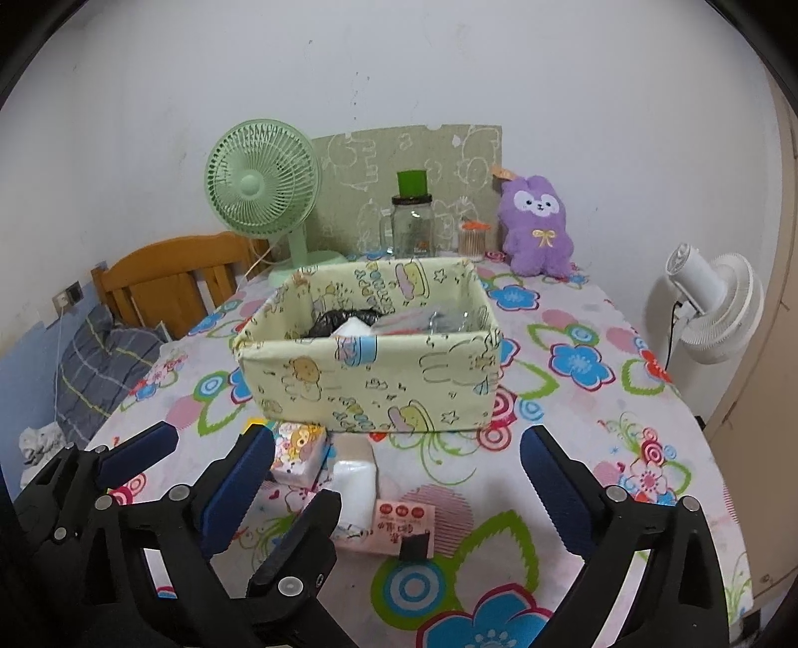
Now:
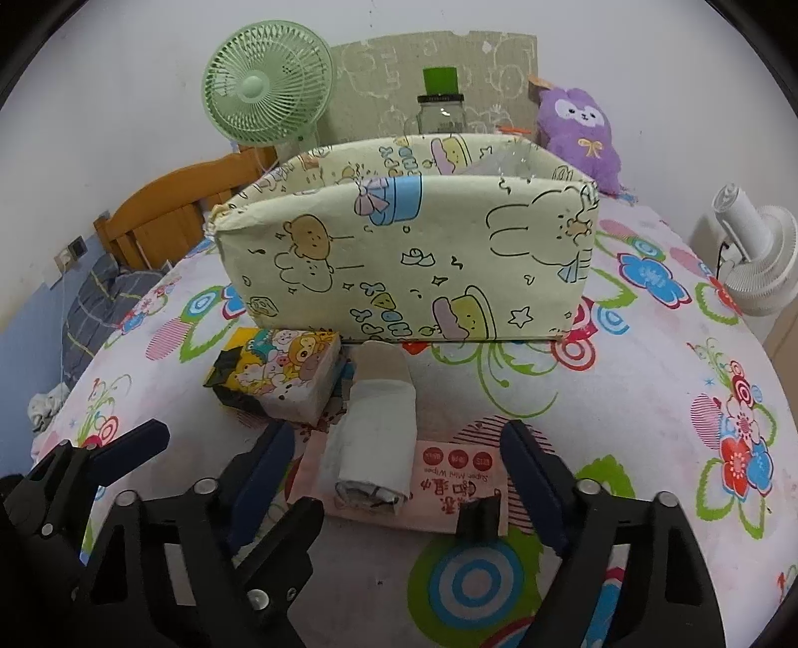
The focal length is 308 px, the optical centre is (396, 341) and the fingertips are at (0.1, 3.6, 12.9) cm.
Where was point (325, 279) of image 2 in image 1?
[316, 394]
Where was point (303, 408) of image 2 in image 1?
[303, 478]
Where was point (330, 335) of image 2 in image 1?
[319, 429]
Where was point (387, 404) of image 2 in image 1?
[357, 477]
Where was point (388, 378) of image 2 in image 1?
[359, 460]
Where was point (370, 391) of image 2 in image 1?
[346, 468]
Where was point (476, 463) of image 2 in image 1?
[413, 513]
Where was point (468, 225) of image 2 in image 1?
[408, 365]
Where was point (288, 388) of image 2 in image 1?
[292, 465]
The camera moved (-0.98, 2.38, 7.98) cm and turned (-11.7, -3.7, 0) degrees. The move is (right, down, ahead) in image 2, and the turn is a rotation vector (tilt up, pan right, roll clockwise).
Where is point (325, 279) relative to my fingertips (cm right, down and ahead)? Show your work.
Match in image 1: (316, 394)
Lens distortion: too large to triangulate
Estimated depth: about 14.8 cm
Right of the camera = (x - centre x) * depth / focal length = (325 - 396) * 14.8 / 308 = -3.4 cm
Down from the camera = (y - centre y) * depth / focal length = (279 - 341) * 14.8 / 308 = -3.0 cm
From the fingertips = (right, down, depth) - fingertips = (-3.4, -3.0, 14.8) - (0.1, 3.6, 12.9) = (-3.5, -6.6, 1.9) cm
Would the fingertips close on that exact spot? no
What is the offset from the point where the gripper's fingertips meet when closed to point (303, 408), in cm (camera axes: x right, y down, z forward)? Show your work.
Match in image 1: (303, 478)
Lens distortion: too large to triangulate
Estimated depth: about 13.6 cm
Right of the camera: about -4.3 cm
Down from the camera: about 3.1 cm
From the fingertips = (right, down, depth) - fingertips = (-4.3, 3.1, 13.6) - (0.1, 3.6, 12.9) = (-4.4, -0.5, 0.7) cm
Would the fingertips close on that exact spot? maybe
